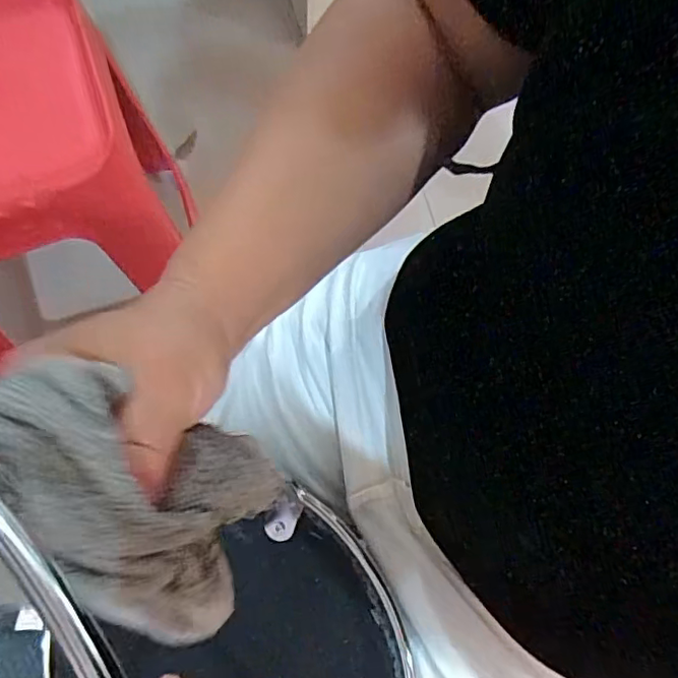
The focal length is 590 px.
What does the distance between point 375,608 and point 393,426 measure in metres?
0.119

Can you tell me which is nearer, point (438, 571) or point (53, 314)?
point (438, 571)

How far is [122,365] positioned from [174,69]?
145.1 centimetres

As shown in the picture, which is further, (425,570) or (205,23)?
(205,23)

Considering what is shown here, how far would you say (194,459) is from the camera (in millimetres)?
220

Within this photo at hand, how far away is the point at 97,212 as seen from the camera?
2.139 ft

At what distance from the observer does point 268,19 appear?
4.627 ft

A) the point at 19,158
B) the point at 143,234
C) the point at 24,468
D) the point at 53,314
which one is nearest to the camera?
the point at 24,468

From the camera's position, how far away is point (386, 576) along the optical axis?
0.386 m

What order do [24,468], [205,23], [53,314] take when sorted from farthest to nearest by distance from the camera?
1. [205,23]
2. [53,314]
3. [24,468]

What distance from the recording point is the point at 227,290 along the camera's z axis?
0.874ft

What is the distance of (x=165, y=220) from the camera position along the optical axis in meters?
0.724

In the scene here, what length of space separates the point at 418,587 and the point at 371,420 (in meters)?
0.115

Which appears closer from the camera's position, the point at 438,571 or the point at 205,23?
the point at 438,571

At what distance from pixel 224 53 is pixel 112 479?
4.886 ft

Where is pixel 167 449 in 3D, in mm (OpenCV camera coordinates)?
(-60, 39, 203)

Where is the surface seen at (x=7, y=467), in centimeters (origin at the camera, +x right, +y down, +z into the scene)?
(-9.0, 3.5, 15.6)

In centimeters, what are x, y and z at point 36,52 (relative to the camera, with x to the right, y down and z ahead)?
(-32.7, -30.6, 65.9)

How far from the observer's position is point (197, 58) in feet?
4.804

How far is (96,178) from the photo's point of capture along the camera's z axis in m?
0.617

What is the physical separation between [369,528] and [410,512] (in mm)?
30

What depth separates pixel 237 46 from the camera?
1454mm

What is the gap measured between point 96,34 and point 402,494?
622mm
